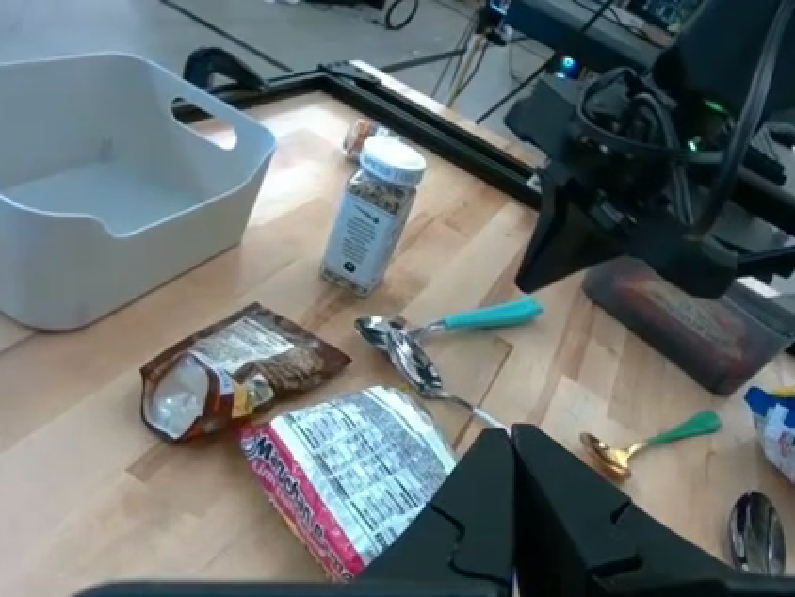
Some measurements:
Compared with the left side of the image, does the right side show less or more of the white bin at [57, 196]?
less
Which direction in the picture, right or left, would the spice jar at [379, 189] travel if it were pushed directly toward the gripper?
right
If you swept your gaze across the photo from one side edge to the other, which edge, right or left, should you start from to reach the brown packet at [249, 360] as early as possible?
left
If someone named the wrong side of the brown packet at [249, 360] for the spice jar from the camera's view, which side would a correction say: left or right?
right
